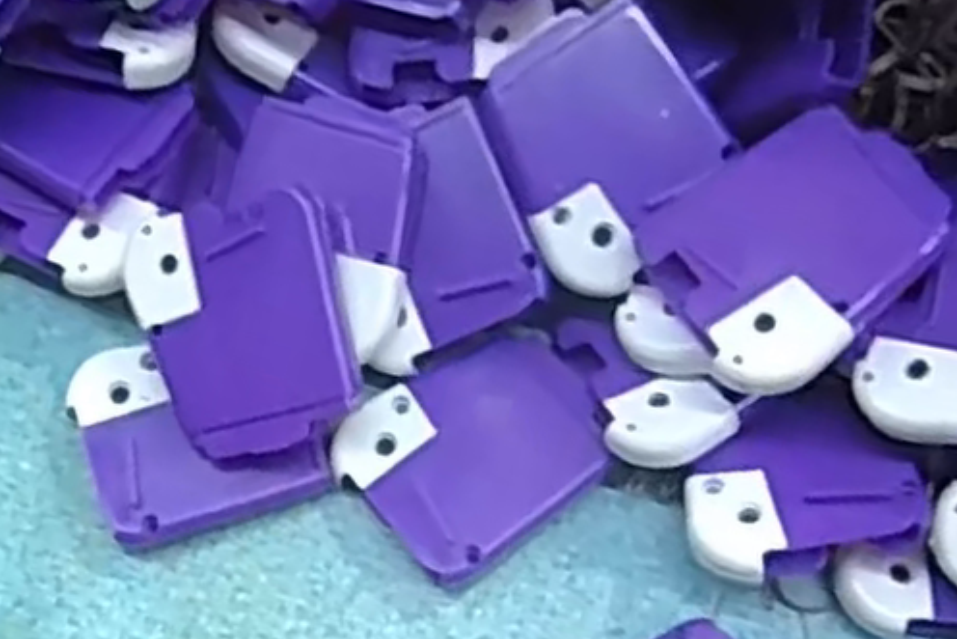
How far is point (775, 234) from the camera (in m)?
0.287
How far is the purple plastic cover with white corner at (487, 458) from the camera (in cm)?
32.5
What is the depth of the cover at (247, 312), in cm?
31.3
